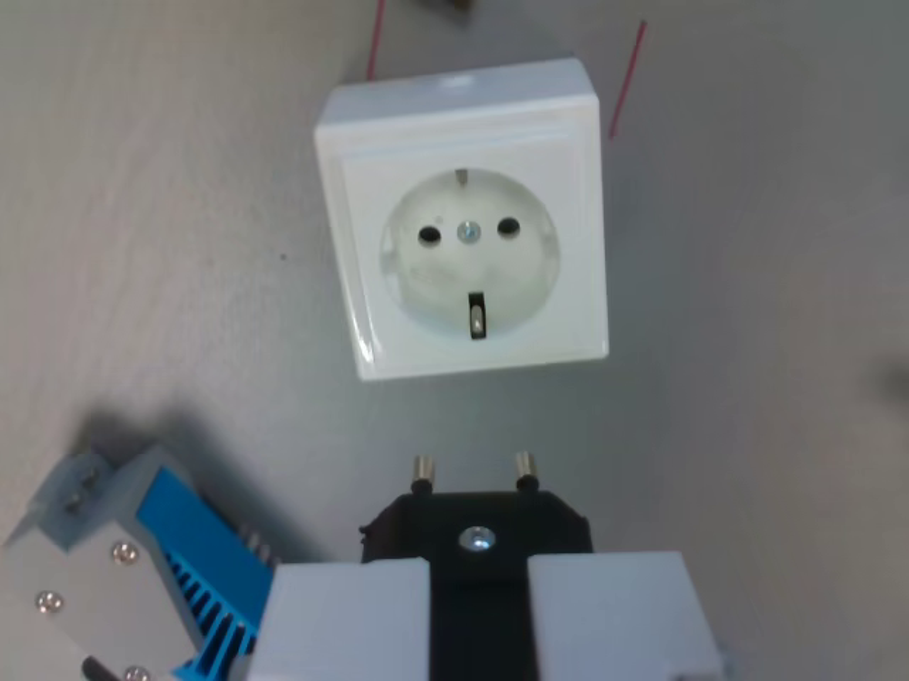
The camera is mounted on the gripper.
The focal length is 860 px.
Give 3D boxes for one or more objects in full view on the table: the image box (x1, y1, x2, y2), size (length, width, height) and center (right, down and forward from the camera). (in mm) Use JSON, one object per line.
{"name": "white power socket", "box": [315, 58, 608, 380], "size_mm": [60, 58, 50], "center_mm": [3, -31, 206]}

